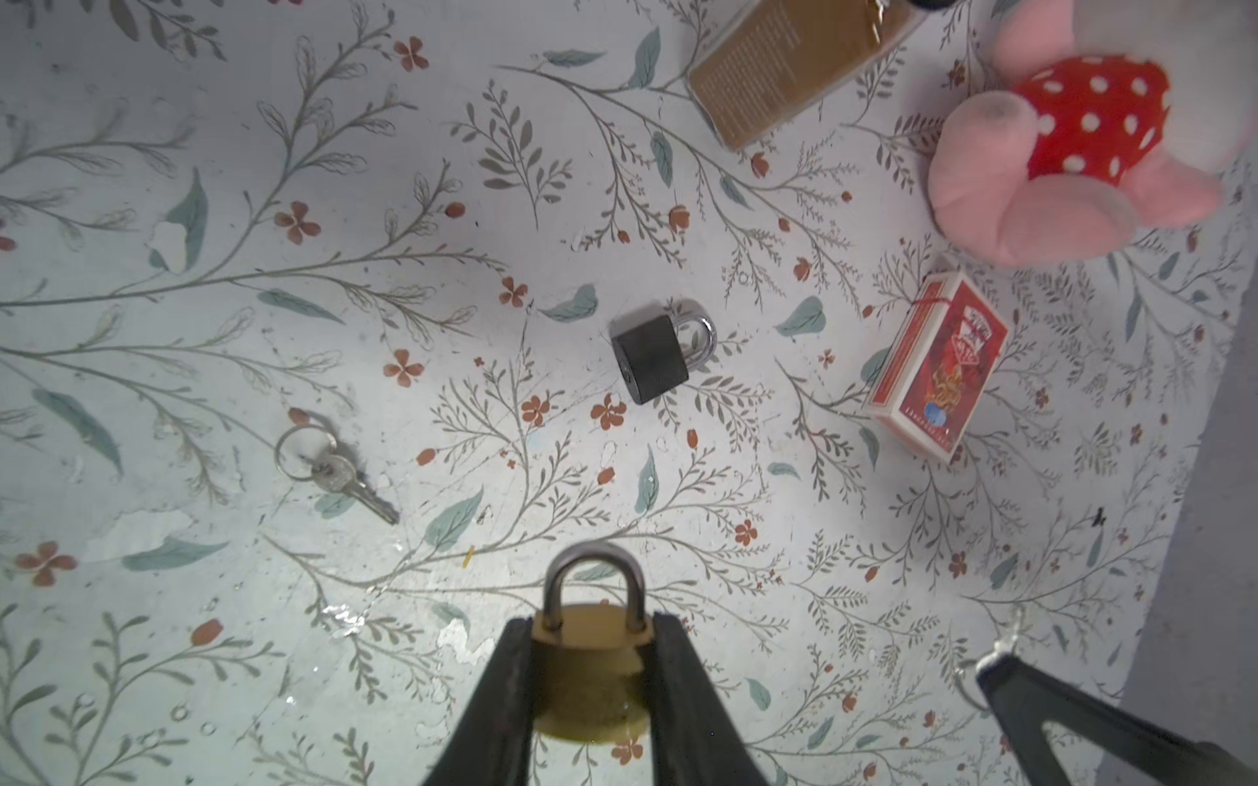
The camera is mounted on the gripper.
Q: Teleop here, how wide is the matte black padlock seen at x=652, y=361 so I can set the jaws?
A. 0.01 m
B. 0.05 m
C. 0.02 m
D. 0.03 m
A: D
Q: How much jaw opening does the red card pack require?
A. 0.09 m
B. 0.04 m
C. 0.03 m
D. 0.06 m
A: D
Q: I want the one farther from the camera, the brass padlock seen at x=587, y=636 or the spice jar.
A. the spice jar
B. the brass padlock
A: A
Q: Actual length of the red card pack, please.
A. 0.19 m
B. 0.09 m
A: B
